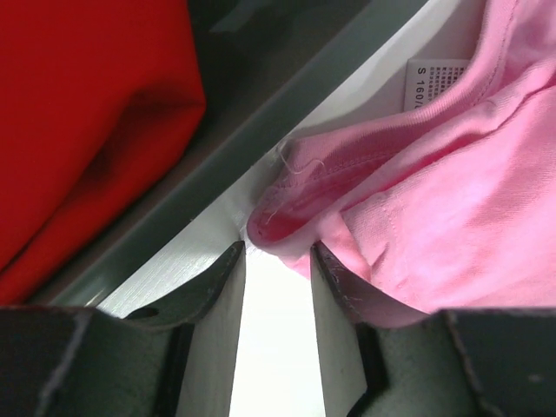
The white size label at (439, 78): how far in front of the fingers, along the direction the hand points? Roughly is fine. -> 4 cm
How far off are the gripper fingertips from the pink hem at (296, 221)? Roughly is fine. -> 2 cm
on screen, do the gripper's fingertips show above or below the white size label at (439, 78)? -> Below
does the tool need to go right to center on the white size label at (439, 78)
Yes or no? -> Yes
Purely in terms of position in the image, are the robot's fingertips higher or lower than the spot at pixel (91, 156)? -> Lower
